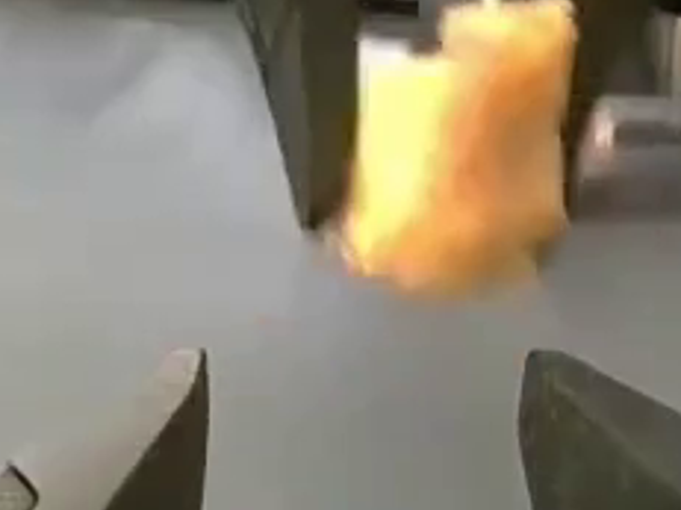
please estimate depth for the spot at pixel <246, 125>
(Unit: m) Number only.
0.524
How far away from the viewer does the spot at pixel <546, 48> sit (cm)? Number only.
14.8
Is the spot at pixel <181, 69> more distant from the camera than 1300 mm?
No.
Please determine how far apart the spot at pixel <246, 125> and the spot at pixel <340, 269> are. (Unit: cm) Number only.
11.6
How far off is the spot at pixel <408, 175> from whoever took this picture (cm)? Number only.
14.2
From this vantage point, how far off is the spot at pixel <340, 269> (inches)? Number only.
18.0
